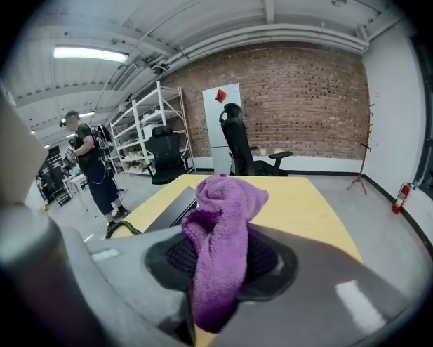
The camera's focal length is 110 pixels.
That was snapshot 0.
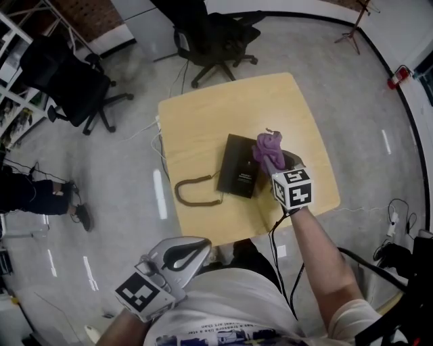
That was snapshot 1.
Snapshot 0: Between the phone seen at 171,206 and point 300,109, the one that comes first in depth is the phone seen at 171,206.
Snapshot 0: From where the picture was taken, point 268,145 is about one hundred seventy-three centimetres away.
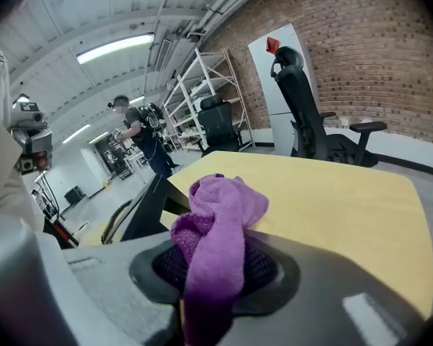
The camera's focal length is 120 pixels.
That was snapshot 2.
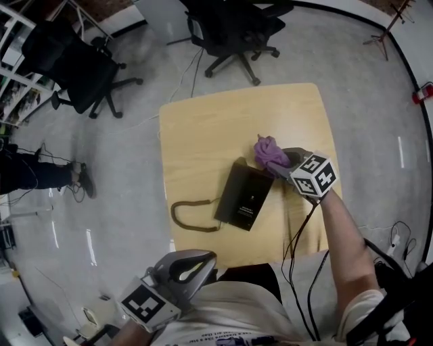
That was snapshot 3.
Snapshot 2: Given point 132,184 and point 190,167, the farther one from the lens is point 132,184.
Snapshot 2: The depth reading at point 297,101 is fifty-seven centimetres.
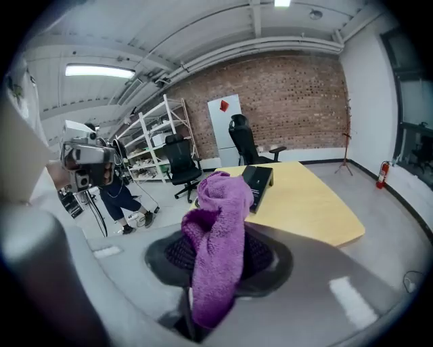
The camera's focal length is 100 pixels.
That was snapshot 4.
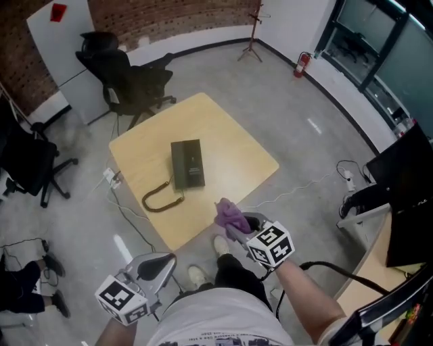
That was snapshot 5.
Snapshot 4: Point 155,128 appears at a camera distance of one hundred ninety-six centimetres.
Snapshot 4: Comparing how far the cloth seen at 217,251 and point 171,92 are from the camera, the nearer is the cloth seen at 217,251.
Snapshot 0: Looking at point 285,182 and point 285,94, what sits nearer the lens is point 285,182.
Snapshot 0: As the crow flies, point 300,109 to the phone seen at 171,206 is two hundred ten centimetres.
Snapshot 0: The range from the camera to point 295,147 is one hundred fifty-three centimetres.
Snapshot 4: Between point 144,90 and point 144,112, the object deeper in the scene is point 144,112.
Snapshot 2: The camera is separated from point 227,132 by one hundred sixty-two centimetres.
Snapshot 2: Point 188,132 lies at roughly three hundred sixty-six centimetres from the camera.
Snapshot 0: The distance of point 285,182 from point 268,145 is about one hundred sixty-three centimetres.
